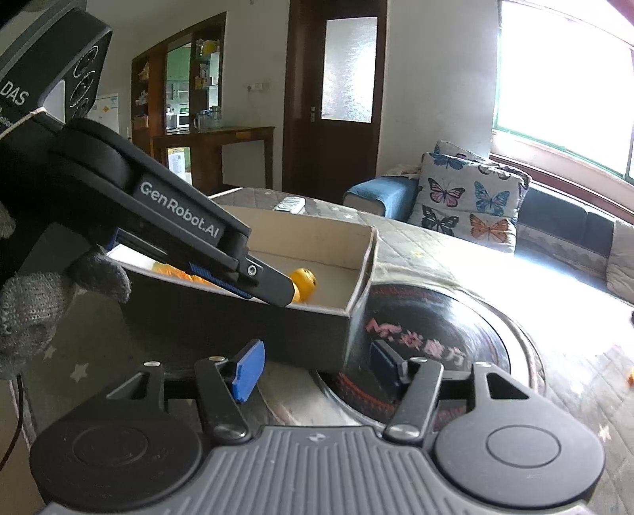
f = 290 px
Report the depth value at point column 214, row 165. 271.0 cm.
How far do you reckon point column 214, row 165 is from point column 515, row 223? 266.1 cm.
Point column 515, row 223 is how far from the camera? 132.2 cm.
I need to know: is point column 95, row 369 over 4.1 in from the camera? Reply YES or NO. YES.
